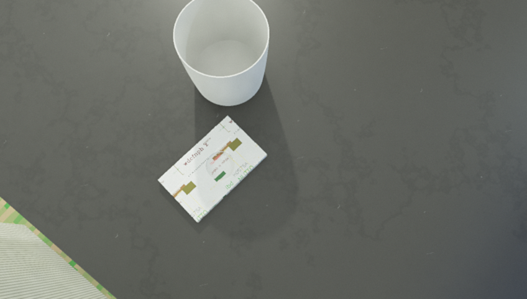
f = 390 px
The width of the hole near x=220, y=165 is 3.8 cm.
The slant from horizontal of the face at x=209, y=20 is 87°.
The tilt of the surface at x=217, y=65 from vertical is 90°.
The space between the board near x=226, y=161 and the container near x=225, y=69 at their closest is 1.7 cm.
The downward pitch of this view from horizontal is 76°.
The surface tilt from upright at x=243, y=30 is 4°.
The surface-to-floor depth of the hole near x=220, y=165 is 0.3 cm.
